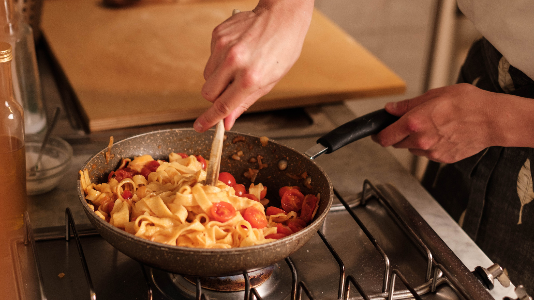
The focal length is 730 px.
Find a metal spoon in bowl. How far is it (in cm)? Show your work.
Location: (45, 140)
Endpoints: (32, 172), (59, 107)
Apparent size = sqrt((59 - 32)^2 + (172 - 107)^2) = 70 px
Physical size: about 9.0 cm
Distance = focal length * physical size / apparent size = 730 * 9.0 / 70 = 93.9 cm
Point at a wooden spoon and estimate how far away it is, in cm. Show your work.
Location: (217, 148)
Endpoints: (212, 185), (236, 9)
Apparent size = sqrt((236 - 212)^2 + (185 - 9)^2) = 178 px
Physical size: about 19.0 cm
Distance = focal length * physical size / apparent size = 730 * 19.0 / 178 = 77.9 cm
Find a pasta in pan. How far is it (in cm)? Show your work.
Location: (191, 205)
Endpoints: (83, 188), (310, 220)
Apparent size = sqrt((310 - 83)^2 + (220 - 188)^2) = 229 px
Physical size: about 24.0 cm
Distance = focal length * physical size / apparent size = 730 * 24.0 / 229 = 76.5 cm
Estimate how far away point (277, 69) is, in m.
0.778
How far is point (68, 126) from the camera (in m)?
1.069
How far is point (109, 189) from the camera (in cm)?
79.1
